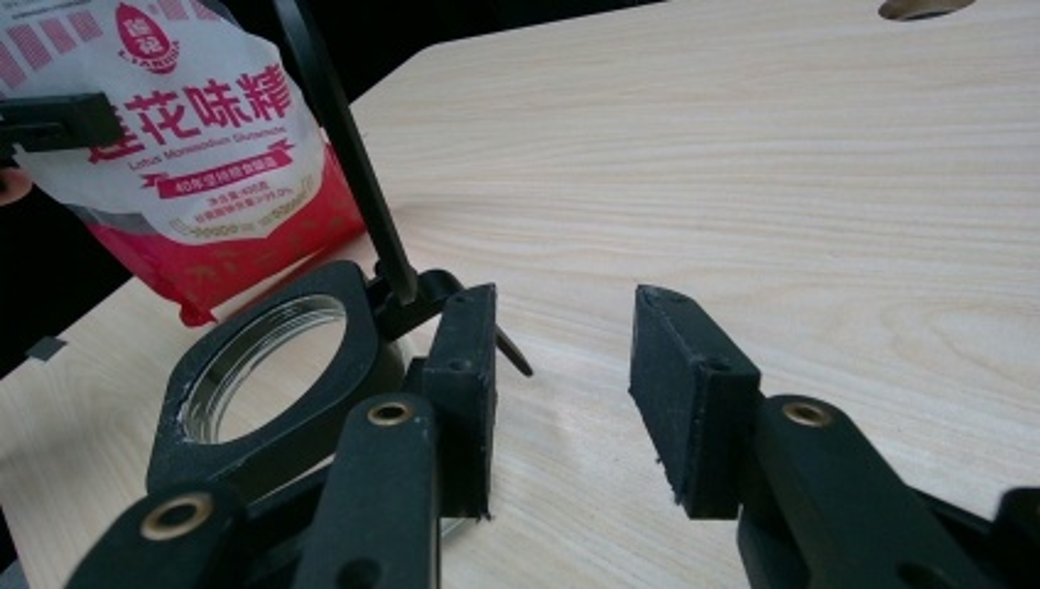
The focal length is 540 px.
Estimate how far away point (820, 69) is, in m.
0.313
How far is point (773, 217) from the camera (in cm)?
24.1
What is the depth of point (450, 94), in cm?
52.7
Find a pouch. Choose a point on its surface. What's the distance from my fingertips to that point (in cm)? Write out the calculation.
Where the fingertips would meet: pixel (561, 325), depth ~ 11.2 cm
Pouch: pixel (185, 148), depth ~ 27.3 cm
Ahead = object depth - fingertip depth = 27.3 - 11.2 = 16.1 cm
Right of the fingertips ~ -18.1 cm
Down from the fingertips ~ -8.2 cm
Straight-line distance = sqrt(ahead**2 + right**2 + down**2) = sqrt(16.1**2 + (-18.1)**2 + (-8.2)**2) = 25.6 cm
